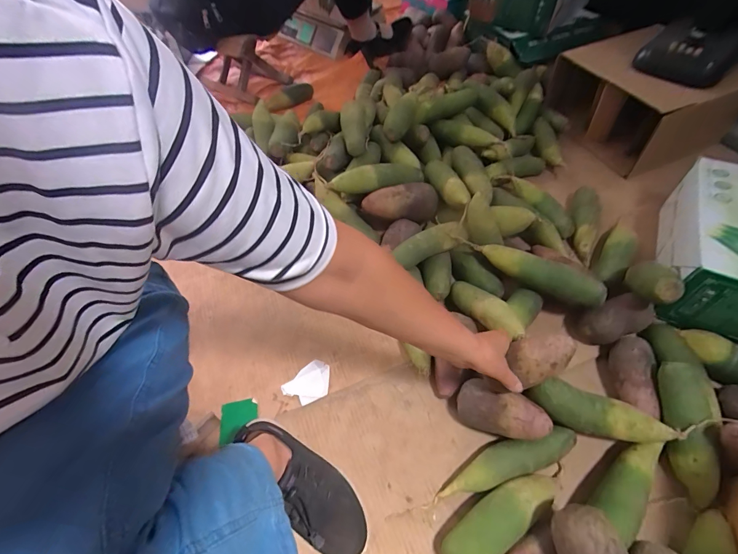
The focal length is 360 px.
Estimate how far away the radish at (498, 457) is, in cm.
53.5
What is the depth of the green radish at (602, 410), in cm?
52.4
